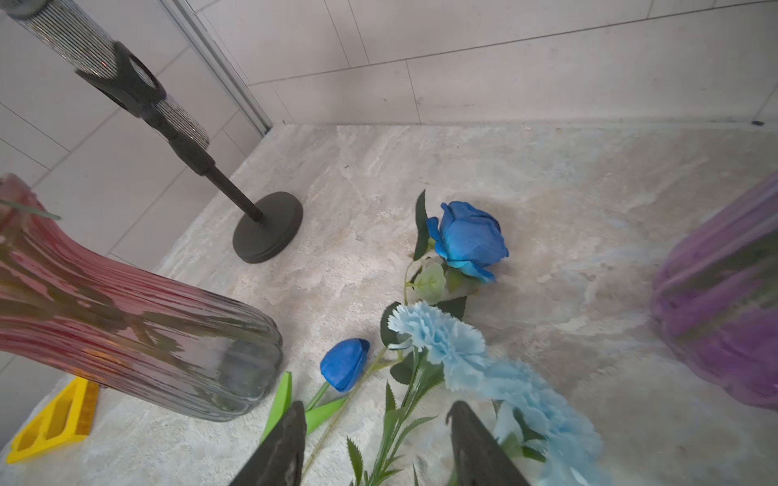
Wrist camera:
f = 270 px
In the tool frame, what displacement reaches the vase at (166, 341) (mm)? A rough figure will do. Measured from the fingertips in the gripper frame, the vase at (166, 341) lies 165 millimeters to the left, 62 millimeters down and 95 millimeters forward.
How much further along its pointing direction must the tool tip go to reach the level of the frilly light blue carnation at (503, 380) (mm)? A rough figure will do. About 52 millimeters.
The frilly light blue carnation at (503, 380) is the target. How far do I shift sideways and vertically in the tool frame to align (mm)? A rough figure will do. Shift 73 millimeters to the right and 48 millimeters down.
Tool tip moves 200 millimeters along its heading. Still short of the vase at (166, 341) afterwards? nope
